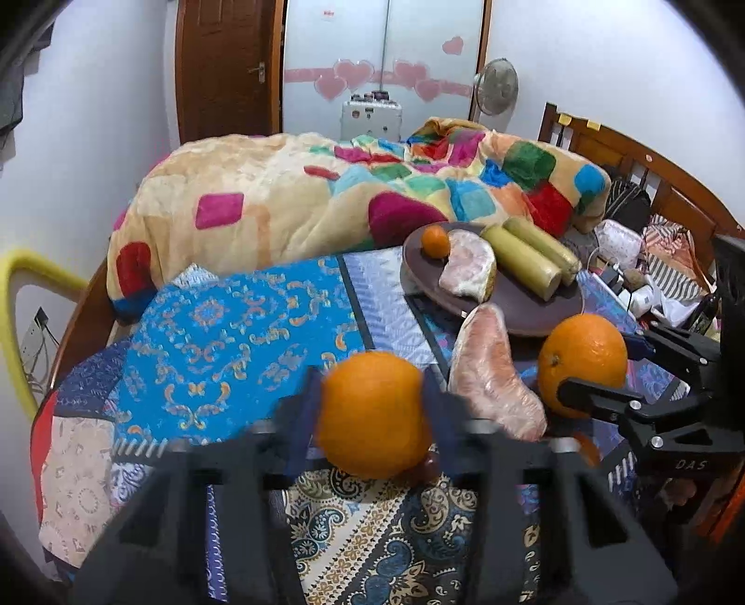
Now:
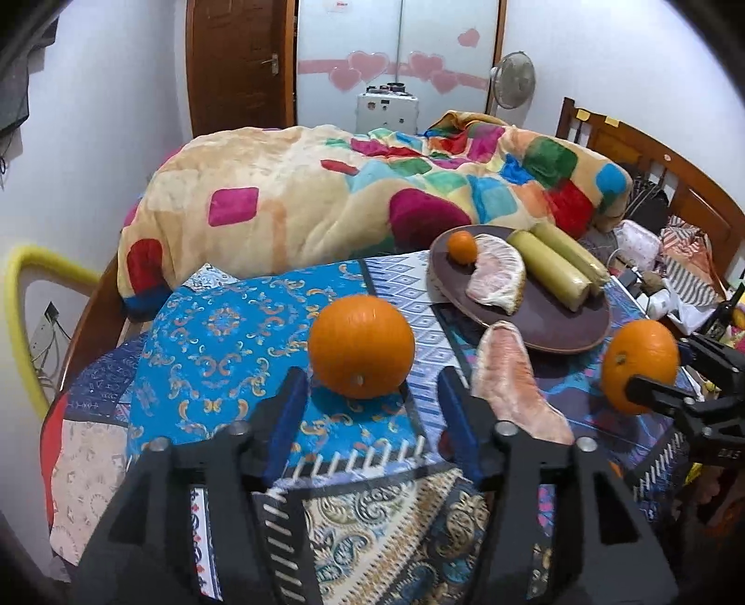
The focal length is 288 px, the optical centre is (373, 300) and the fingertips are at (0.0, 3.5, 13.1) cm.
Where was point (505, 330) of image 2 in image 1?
[487, 312]
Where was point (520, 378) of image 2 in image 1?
[497, 357]
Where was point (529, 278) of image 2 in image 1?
[501, 269]
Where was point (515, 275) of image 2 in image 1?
[486, 266]
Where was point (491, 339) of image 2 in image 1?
[474, 319]
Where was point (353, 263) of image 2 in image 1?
[331, 259]
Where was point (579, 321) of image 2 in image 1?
[551, 309]
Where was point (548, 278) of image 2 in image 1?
[519, 269]
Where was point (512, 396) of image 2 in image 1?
[487, 373]
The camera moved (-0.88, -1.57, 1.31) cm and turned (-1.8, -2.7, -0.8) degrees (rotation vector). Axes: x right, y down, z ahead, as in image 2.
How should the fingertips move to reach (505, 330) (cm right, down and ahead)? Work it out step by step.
Match in image 1: (487, 312)
Lens distortion: small
Without the rotation = (487, 312) rotated by (1.8, 2.7, 0.8) degrees = (503, 305)
Disparity in y = 305 - 330 = -25 px
Pixels from centre = 305 - 300 = 5 px
Depth = (focal length * move down - pixels from centre * move ahead) / disparity = (288 * (-1.57) - 5 * 1.31) / (-25) = (-452.16 - 6.55) / (-25) = -458.71 / (-25) = 18.3 cm
Right of the camera: about 9.2 cm
Down from the camera: about 2.1 cm
From the fingertips = (right, down, depth) - fingertips = (9.2, 2.1, 18.3) - (0.0, 3.5, 13.1) = (9.2, -1.4, 5.2) cm
Would closing now pinch that exact spot? no
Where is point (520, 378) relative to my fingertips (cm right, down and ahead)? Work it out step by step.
Match in image 1: (497, 357)
Lens distortion: too large to triangulate
Estimated depth: about 15.1 cm
Right of the camera: about 8.8 cm
Down from the camera: about 4.7 cm
From the fingertips = (right, down, depth) - fingertips = (8.8, 4.7, 15.1) - (0.0, 3.5, 13.1) = (8.8, 1.2, 2.0) cm
Would closing now pinch that exact spot? no
